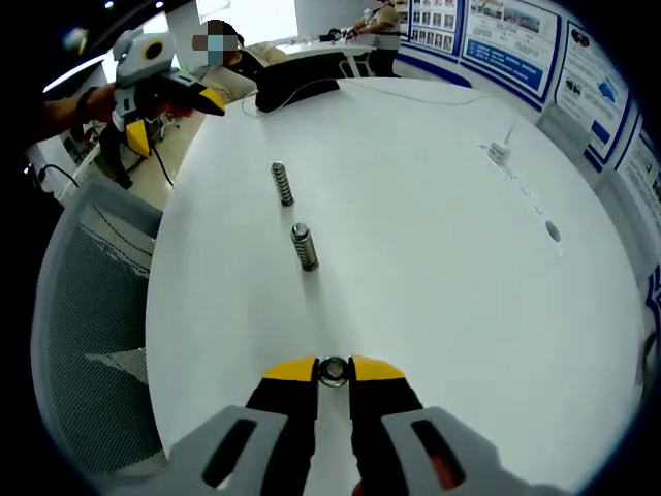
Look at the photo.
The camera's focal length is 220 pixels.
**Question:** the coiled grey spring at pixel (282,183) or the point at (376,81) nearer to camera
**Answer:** coiled grey spring at pixel (282,183)

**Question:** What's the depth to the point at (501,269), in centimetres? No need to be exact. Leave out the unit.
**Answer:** 19

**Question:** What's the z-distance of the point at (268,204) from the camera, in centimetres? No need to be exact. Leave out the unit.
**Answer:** 25

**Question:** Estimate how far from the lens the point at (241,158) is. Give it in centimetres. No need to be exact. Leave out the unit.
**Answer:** 31

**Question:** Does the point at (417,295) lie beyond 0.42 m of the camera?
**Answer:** No

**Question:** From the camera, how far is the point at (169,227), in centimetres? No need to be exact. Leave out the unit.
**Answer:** 25

